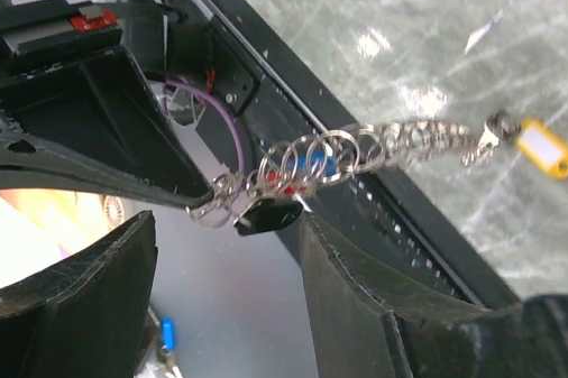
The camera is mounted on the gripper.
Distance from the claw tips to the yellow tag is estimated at 26.4 centimetres.
